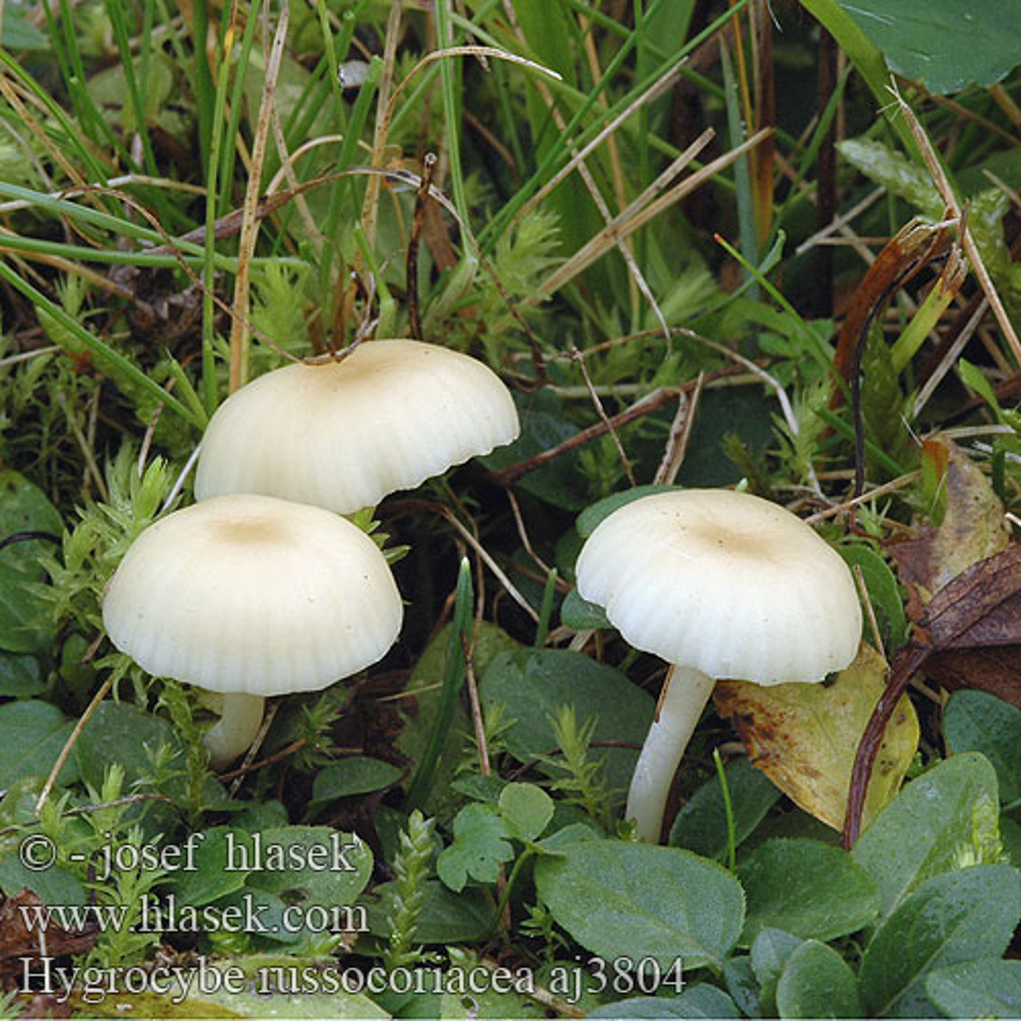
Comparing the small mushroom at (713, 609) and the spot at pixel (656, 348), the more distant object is the spot at pixel (656, 348).
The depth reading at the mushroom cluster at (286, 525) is 17.5 cm.
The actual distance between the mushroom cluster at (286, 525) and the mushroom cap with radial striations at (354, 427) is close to 1.5 cm.
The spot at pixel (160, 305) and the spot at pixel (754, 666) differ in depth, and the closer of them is the spot at pixel (754, 666).
